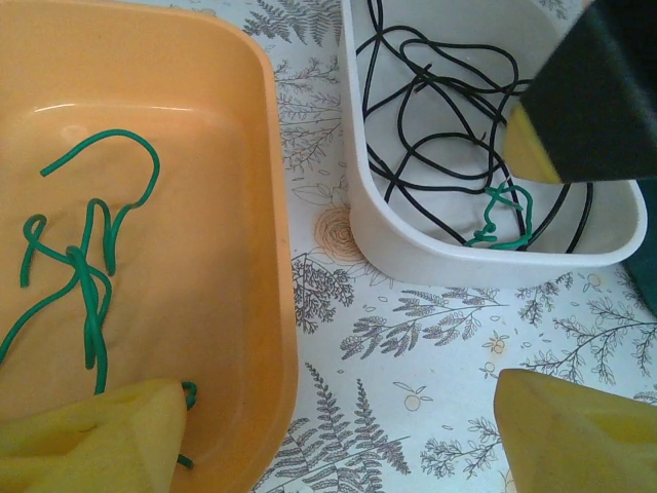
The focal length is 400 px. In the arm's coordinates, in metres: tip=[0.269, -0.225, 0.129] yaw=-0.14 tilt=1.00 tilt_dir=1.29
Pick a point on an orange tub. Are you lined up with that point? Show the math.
Orange tub: at (270, 186)
Spot straight below the gripper: (287, 439)
Gap right in the image ~ -0.020 m
Gap up in the image ~ 0.097 m
Image right, in the arm's axes = (cos(yaw), sin(yaw)) = (cos(-0.14), sin(-0.14)) = (0.990, -0.140)
Image up, in the arm's axes = (-sin(yaw), cos(yaw)) = (0.140, 0.990)
Move = gap right * image right + gap up * image up = -0.020 * (0.990, -0.140) + 0.097 * (0.140, 0.990) = (-0.006, 0.099) m
New position = tip + move = (0.269, -0.225) + (-0.006, 0.099) = (0.263, -0.126) m
Distance to move = sqrt((-0.006)**2 + 0.099**2) = 0.099 m
Lined up (within 0.02 m)? 0.099 >= 0.02, so no
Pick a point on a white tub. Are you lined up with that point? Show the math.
White tub: at (411, 262)
Spot straight below the gripper: (287, 439)
Gap right in the image ~ 0.055 m
Gap up in the image ~ 0.078 m
Image right, in the arm's axes = (cos(yaw), sin(yaw)) = (cos(-0.14), sin(-0.14)) = (0.990, -0.140)
Image up, in the arm's axes = (-sin(yaw), cos(yaw)) = (0.140, 0.990)
Move = gap right * image right + gap up * image up = 0.055 * (0.990, -0.140) + 0.078 * (0.140, 0.990) = (0.065, 0.070) m
New position = tip + move = (0.269, -0.225) + (0.065, 0.070) = (0.334, -0.155) m
Distance to move = sqrt(0.065**2 + 0.070**2) = 0.096 m
Lined up (within 0.02 m)? 0.096 >= 0.02, so no
